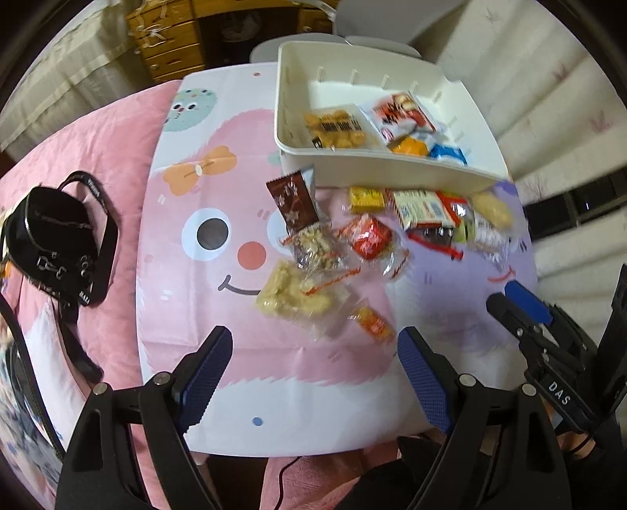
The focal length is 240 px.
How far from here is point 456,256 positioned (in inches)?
11.82

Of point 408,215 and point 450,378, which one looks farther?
point 408,215

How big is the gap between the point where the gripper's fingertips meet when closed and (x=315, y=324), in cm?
14.1

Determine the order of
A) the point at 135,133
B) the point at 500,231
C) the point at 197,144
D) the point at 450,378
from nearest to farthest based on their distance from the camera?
the point at 450,378
the point at 500,231
the point at 197,144
the point at 135,133

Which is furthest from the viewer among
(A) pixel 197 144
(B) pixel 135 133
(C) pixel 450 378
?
(B) pixel 135 133

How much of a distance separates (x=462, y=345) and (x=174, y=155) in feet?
1.642

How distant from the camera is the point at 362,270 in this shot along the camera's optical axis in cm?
28.5

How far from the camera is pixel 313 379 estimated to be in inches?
10.13

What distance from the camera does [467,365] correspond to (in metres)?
0.274

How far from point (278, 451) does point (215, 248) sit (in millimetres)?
266

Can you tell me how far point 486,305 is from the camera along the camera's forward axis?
0.504 ft

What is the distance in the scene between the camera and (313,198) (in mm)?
256

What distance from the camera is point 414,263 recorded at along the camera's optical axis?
293 mm

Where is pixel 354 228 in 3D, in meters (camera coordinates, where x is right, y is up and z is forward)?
(0.048, 0.043, 0.270)

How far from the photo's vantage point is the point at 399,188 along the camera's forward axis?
299mm

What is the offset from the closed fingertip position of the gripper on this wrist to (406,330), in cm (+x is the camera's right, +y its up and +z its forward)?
(4.5, 0.4, -2.4)

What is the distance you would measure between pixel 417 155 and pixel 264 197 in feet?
0.718

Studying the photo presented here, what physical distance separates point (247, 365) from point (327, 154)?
0.241 metres

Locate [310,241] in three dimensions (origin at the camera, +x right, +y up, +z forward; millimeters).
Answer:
(-2, 26, 253)

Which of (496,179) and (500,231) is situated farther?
(500,231)

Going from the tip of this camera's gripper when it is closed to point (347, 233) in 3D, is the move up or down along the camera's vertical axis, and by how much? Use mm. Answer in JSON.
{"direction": "up", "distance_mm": 72}

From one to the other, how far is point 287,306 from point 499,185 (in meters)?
0.443

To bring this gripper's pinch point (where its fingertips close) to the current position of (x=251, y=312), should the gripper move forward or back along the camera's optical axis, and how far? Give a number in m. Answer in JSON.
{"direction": "forward", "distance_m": 0.135}

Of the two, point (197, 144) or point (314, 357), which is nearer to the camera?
point (314, 357)

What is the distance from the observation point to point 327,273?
24.5 cm

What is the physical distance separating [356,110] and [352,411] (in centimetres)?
39.5

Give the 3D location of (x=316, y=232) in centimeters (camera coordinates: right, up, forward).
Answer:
(0.4, 3.7, 26.0)
